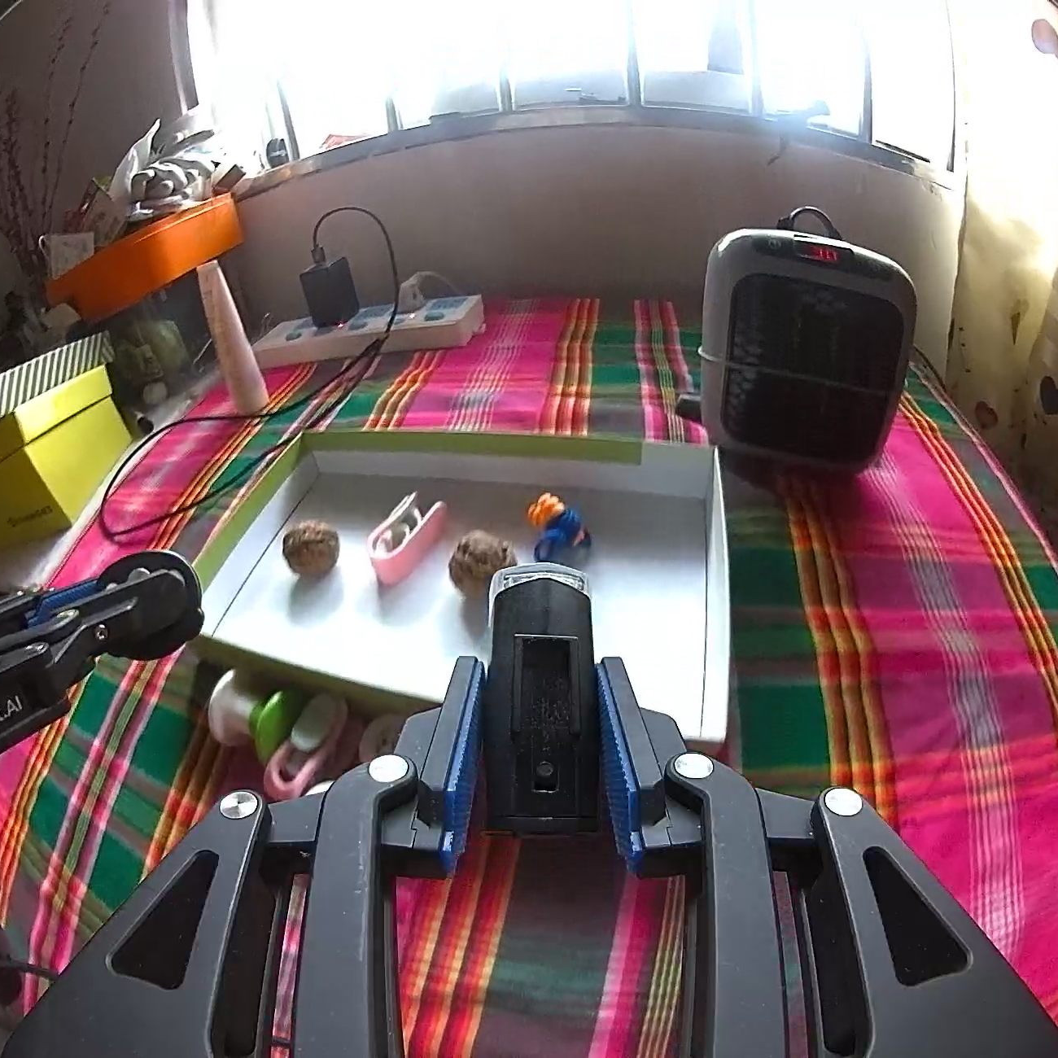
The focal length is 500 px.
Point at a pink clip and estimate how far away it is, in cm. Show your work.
Position in the image: (404, 538)
Endpoints: (374, 570), (439, 501)
Size in pixels = sqrt((439 - 374)^2 + (570 - 501)^2) = 95 px
Physical size: about 4.7 cm
Depth = focal length * physical size / size in pixels = 500 * 4.7 / 95 = 24.7 cm
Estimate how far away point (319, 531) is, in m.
0.234
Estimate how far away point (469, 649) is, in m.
0.206
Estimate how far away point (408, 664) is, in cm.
20.3
